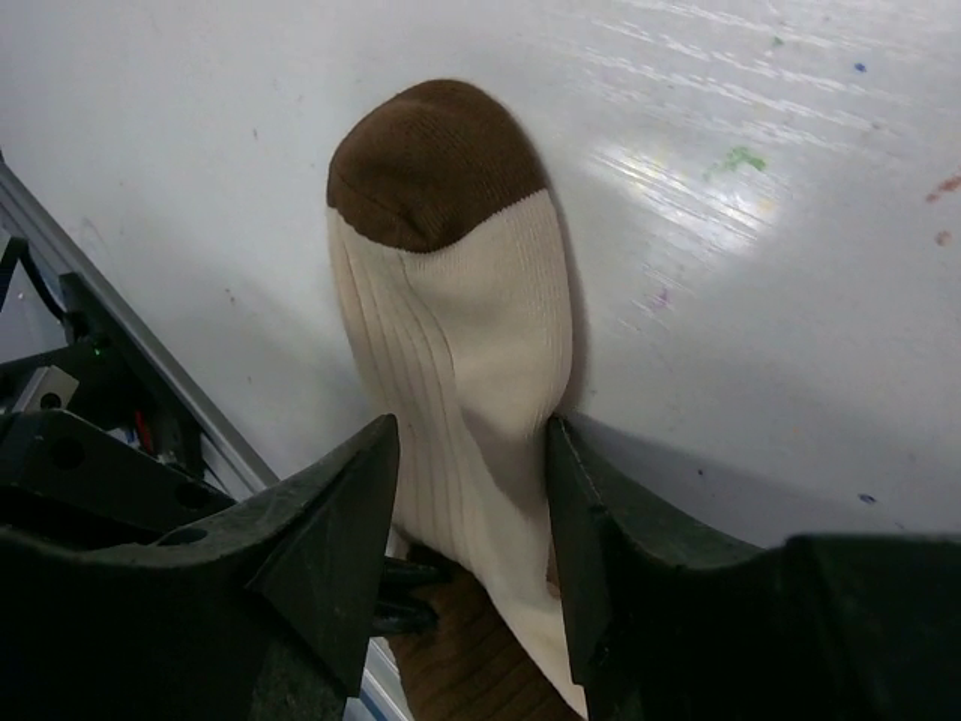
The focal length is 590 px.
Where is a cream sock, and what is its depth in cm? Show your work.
Location: (473, 331)
Edge pixels: (424, 83), (494, 606)
Span in pixels = √((494 - 424)² + (606 - 83)²) = 528 px
Actual span ≈ 14.5 cm
Depth = focal length · actual span / span in pixels = 590 · 14.5 / 528 = 16.2 cm
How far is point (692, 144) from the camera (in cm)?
10.5
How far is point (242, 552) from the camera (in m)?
0.066
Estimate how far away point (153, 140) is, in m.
0.266
